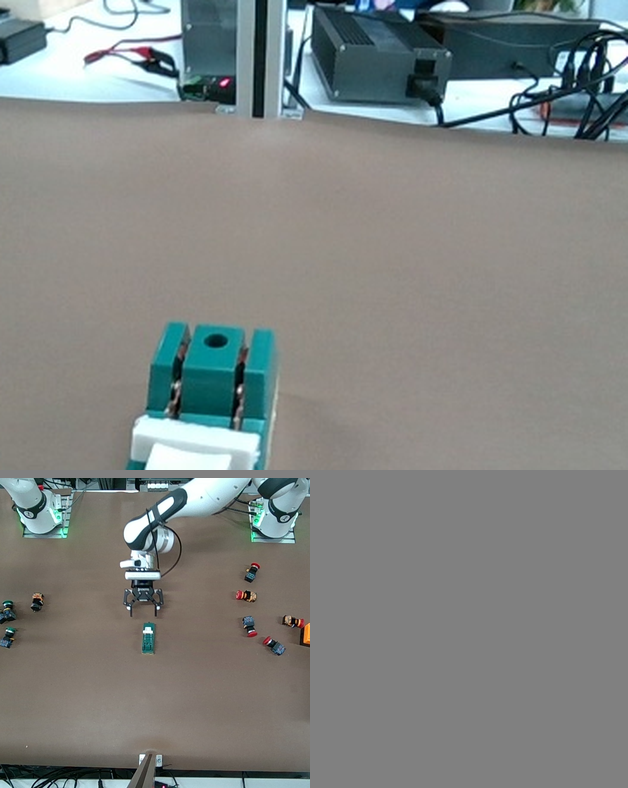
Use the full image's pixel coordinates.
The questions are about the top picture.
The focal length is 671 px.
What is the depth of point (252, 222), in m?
0.425
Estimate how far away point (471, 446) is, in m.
0.266
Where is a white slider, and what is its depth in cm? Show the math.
Position in the image: (192, 453)
Edges: (131, 447), (253, 465)
Size in pixels = √((253 − 131)² + (465 − 447)²) = 123 px
Actual size ≈ 3.7 cm
Depth = focal length × actual size ÷ size in pixels = 671 × 3.7 ÷ 123 = 20.2 cm
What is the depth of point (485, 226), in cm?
43.8
